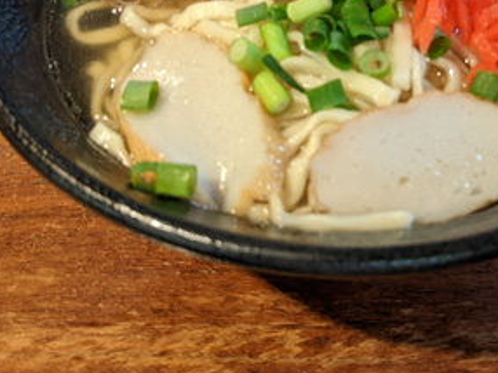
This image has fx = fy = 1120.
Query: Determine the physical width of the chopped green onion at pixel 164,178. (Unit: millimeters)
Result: It's about 8 mm across.
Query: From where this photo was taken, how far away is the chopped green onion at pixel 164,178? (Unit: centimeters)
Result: 25.4 cm from the camera.
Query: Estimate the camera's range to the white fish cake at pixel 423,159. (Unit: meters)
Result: Maybe 0.271 m.
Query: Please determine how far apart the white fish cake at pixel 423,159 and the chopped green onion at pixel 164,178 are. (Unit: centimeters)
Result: About 6.2 cm apart.
